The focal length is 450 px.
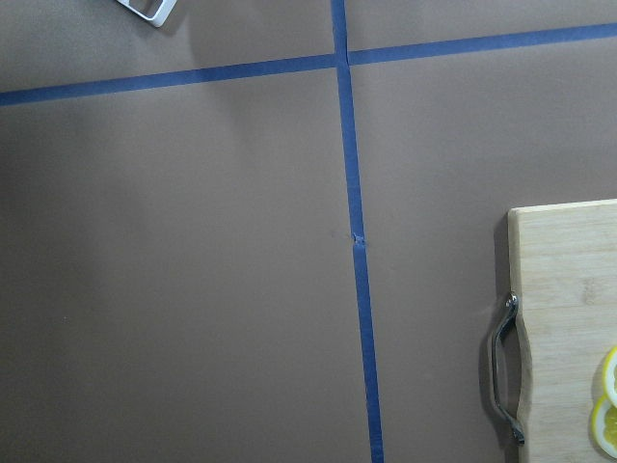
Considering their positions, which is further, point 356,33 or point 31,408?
point 31,408

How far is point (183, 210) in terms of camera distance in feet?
1.133

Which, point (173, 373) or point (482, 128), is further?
point (173, 373)

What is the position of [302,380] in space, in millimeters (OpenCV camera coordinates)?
(-5, 115, 354)

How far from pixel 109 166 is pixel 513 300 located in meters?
0.320

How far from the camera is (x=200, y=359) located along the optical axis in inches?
14.01

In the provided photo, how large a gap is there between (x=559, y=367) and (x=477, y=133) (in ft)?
0.597

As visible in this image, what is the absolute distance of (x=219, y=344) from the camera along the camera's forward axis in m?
0.354

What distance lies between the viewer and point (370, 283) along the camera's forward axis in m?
0.345

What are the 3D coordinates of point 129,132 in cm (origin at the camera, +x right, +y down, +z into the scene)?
(-13.6, -7.7, 34.1)

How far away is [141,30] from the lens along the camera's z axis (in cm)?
33.4

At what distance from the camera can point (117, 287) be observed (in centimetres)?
35.3

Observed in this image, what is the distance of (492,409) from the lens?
34.9 cm

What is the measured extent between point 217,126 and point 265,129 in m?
0.037

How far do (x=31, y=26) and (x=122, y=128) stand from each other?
10.3 centimetres

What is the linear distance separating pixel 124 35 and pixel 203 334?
235 millimetres

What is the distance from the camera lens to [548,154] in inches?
12.98

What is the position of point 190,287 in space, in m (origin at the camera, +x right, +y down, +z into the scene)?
(-0.093, 0.042, 0.351)

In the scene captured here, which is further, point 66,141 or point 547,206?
point 66,141

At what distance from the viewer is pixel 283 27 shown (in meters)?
0.329

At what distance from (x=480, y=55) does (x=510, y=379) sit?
0.805 feet
